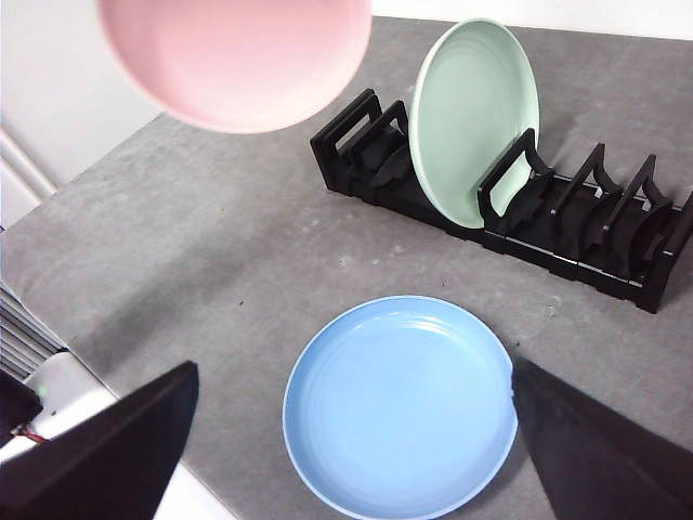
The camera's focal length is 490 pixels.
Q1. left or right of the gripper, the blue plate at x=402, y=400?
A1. Right.

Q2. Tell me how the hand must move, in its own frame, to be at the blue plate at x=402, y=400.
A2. 0.040 m to the right, 0.197 m down, 0.247 m forward.

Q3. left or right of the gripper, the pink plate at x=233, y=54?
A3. Left.

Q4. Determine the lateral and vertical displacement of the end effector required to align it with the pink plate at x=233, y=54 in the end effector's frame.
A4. 0.093 m to the left, 0.082 m up.

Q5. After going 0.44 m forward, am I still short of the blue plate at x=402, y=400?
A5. Nope.

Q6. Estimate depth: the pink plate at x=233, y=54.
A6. ~0.374 m.

